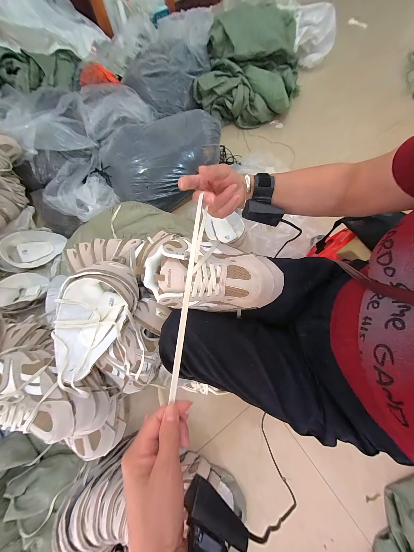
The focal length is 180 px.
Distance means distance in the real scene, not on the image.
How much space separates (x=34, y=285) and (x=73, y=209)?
0.346 metres

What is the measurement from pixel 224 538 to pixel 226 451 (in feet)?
1.816

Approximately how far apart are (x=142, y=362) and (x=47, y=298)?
459mm

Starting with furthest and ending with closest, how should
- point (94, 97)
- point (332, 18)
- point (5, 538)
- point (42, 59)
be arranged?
point (332, 18) > point (42, 59) > point (94, 97) > point (5, 538)

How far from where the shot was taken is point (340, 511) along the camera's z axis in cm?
55.1

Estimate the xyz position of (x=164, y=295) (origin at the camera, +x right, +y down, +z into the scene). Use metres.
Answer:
(-0.078, 0.035, 0.326)

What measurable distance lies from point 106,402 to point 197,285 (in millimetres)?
425

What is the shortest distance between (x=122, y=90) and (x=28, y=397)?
1.256 metres

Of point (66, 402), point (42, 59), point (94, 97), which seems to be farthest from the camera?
point (42, 59)

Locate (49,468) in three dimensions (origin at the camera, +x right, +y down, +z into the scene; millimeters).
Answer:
(-523, 639, 586)

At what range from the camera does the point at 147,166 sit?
76.6 cm

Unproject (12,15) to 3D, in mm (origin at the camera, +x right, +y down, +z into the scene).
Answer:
(-970, -1298, 880)

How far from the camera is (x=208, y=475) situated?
560 mm

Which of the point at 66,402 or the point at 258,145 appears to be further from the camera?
the point at 258,145

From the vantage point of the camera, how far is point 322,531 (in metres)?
0.530

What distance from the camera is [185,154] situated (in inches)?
30.80

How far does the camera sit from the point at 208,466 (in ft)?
1.897

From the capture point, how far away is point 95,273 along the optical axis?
0.392m

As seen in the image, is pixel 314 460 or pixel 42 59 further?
pixel 42 59

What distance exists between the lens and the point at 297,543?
51.2 centimetres

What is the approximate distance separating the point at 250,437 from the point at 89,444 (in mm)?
512

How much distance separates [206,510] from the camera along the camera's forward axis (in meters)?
0.187

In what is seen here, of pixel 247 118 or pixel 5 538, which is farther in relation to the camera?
pixel 247 118
